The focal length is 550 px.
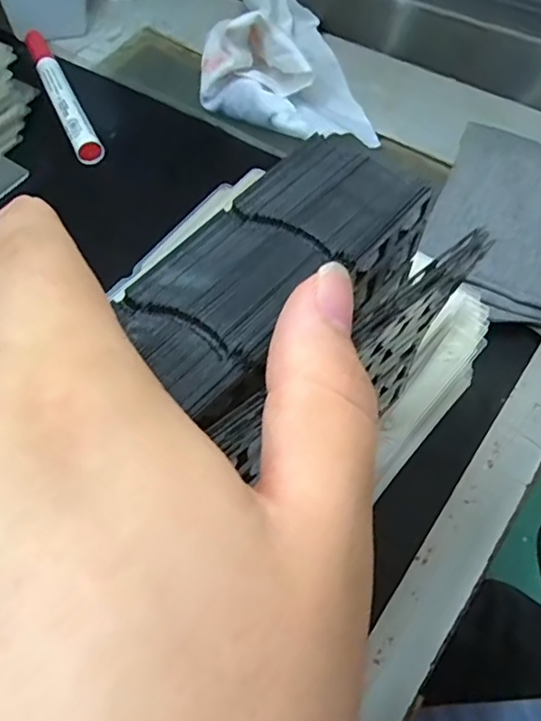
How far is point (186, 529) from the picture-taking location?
0.074 metres

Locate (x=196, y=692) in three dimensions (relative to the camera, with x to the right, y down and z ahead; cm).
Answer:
(-0.9, 3.9, 6.4)

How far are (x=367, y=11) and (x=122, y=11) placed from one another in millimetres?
200

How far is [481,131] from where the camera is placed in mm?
322

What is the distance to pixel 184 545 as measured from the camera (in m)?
0.073

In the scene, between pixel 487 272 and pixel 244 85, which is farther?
pixel 244 85

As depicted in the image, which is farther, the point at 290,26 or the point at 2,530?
the point at 290,26

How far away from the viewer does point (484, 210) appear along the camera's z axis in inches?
11.89

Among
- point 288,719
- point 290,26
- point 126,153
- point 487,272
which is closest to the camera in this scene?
point 288,719

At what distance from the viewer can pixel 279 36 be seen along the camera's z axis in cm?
32.9

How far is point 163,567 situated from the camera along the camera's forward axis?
0.229 feet

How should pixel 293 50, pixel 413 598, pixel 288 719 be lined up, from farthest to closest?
1. pixel 293 50
2. pixel 413 598
3. pixel 288 719

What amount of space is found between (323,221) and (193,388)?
55 mm

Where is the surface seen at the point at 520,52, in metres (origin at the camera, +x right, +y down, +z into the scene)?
(0.149, -0.184, 0.325)

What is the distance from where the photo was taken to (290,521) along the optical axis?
8.3 cm

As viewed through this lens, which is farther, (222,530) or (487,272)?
(487,272)

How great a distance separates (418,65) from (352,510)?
1.255 feet

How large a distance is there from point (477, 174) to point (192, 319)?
247mm

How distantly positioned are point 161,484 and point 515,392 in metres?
0.229

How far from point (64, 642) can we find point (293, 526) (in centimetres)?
3.4

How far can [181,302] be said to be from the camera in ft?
0.412

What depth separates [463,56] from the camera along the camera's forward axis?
1.156 ft

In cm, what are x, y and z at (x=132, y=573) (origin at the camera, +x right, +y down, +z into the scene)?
(-1.7, 2.7, 6.8)
